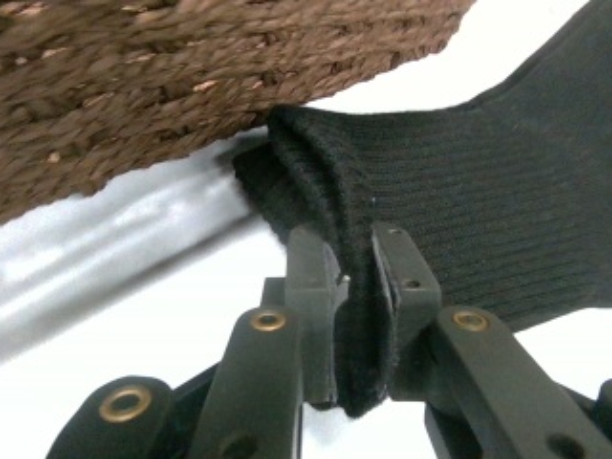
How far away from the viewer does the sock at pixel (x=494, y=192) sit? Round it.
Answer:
11 cm
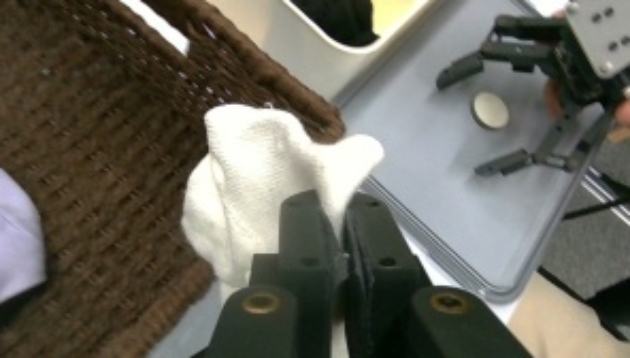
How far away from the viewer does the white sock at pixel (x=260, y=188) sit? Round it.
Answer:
13 cm
